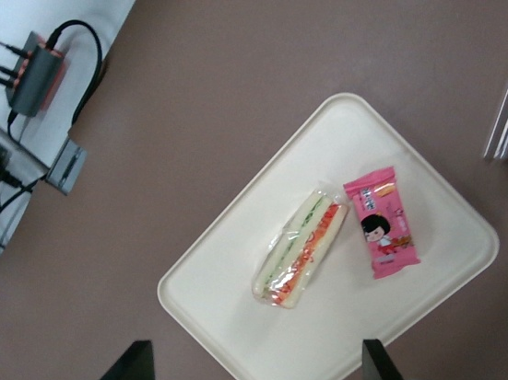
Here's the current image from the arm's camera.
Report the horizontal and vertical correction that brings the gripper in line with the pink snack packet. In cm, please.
right by 10.9, then up by 5.1

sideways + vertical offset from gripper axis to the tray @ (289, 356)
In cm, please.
right by 1.6, then down by 17.4

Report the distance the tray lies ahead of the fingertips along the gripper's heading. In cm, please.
31.2

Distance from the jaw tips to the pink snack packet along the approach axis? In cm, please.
24.4

